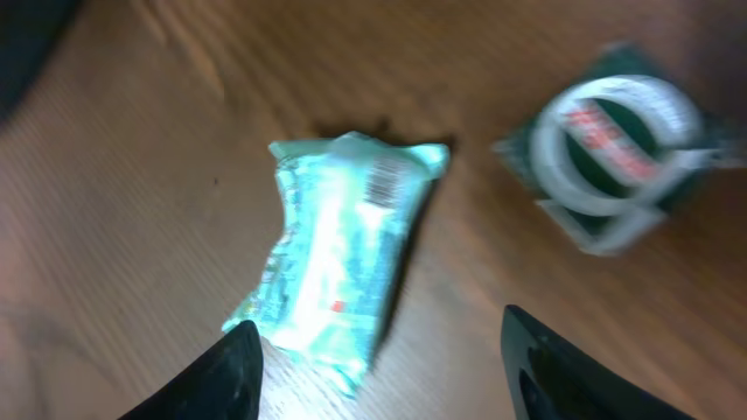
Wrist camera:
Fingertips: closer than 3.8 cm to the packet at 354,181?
Nope
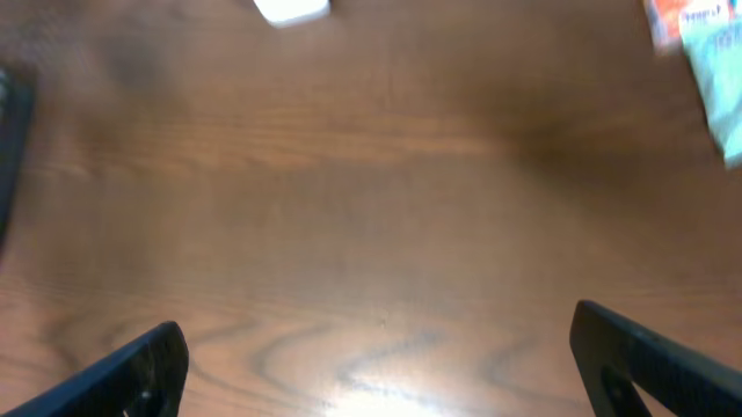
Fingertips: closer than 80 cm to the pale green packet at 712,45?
Yep
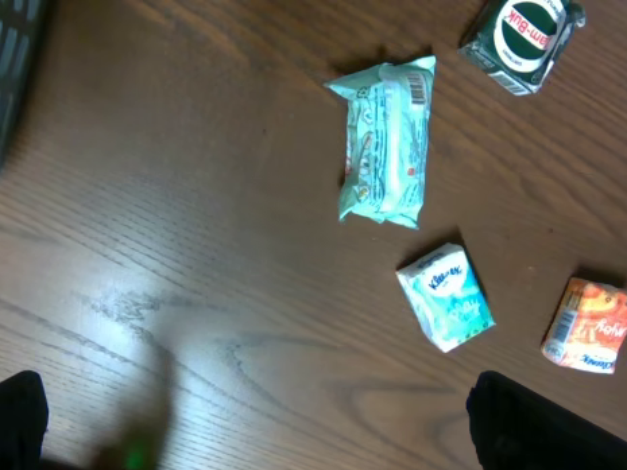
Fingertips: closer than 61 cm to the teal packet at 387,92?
Yep
